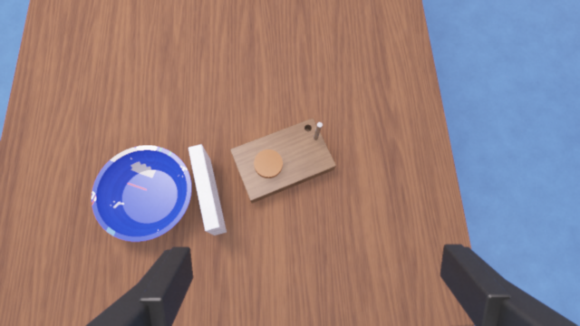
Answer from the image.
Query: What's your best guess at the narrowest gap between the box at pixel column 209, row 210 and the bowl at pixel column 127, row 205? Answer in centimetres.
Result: 0.9 cm.
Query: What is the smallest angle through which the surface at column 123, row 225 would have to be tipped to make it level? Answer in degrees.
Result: 52°.
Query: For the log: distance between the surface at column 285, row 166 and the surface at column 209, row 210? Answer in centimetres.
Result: 11.1 cm.
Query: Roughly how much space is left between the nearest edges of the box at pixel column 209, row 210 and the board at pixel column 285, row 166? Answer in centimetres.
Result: 2.9 cm.
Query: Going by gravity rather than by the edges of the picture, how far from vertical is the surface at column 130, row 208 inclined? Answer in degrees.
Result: 89°.
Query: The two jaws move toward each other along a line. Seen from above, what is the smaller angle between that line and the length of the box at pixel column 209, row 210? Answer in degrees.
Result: 75°.
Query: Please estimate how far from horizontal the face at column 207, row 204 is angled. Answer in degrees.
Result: 0°.
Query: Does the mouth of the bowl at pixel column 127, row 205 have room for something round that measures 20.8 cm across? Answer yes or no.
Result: No.
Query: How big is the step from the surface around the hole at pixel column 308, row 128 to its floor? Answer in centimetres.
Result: 1.5 cm.
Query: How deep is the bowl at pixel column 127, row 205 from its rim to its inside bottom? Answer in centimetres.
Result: 2.6 cm.
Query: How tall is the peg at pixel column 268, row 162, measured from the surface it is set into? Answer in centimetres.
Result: 0.8 cm.
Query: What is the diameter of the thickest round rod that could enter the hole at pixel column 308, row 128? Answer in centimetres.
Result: 1.0 cm.
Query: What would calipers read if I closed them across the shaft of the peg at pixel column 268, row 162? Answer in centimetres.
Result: 3.6 cm.
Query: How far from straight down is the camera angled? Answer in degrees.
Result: 17°.
